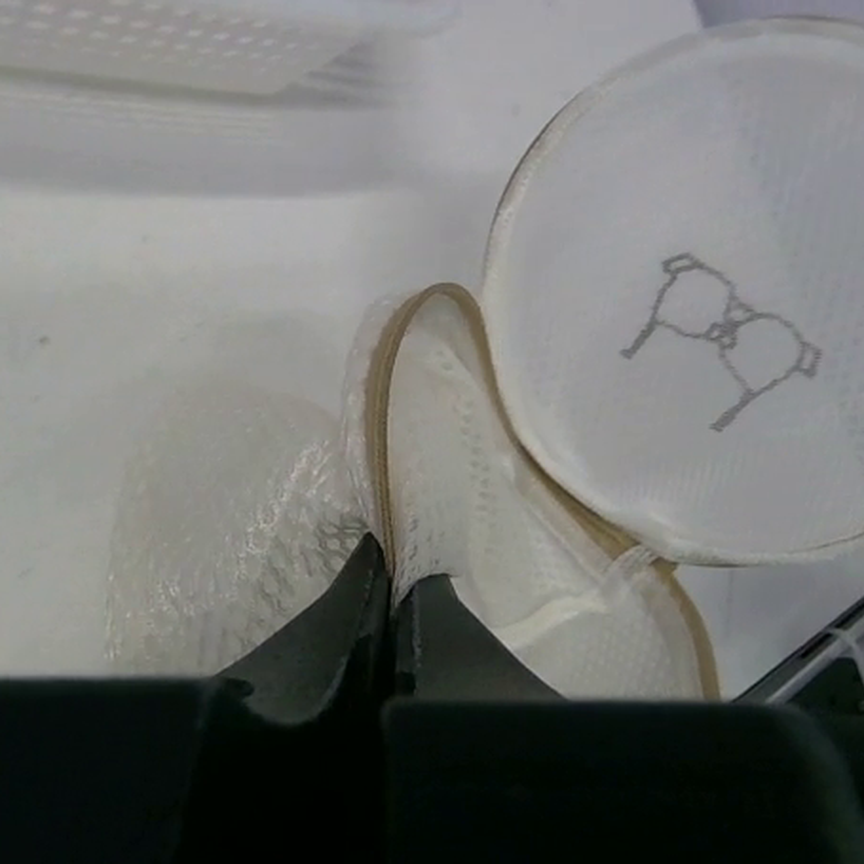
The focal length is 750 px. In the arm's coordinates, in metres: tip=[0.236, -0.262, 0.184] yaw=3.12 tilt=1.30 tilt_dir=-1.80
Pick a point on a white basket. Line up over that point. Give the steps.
White basket: pixel (226, 46)
Where the gripper would land: (151, 627)
Offset right in the picture: about -0.021 m, after correcting for the viewing angle (in raw pixels, the point is right of the landing spot)
Offset up in the picture: about 0.220 m
Picture right, in the arm's axes = (cos(yaw), sin(yaw)) = (cos(3.12), sin(3.12)) = (-1.000, 0.022)
Picture up, in the arm's axes = (-sin(yaw), cos(yaw)) = (-0.022, -1.000)
Move = offset right * picture right + offset up * picture up = -0.021 * (-1.000, 0.022) + 0.220 * (-0.022, -1.000) = (0.016, -0.220) m
Goal = tip + move = (0.236, -0.262) + (0.016, -0.220) = (0.252, -0.482) m
Length of the move = sqrt(0.016^2 + (-0.220)^2) = 0.221 m
Lined up before moving (within 0.02 m)? 0.221 >= 0.02, so no
